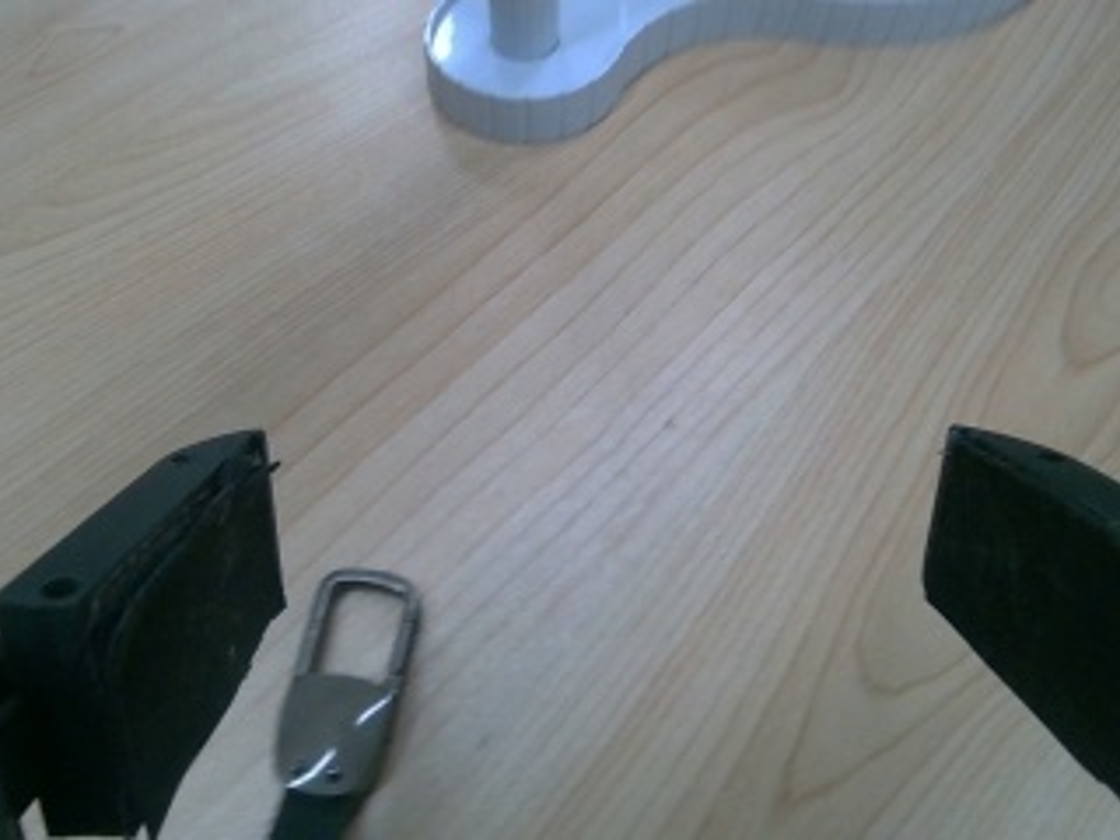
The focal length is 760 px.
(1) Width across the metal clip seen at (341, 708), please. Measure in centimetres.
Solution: 2.1cm
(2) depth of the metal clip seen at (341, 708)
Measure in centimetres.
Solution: 14.4cm
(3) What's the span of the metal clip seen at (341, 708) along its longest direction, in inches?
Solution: 1.7in
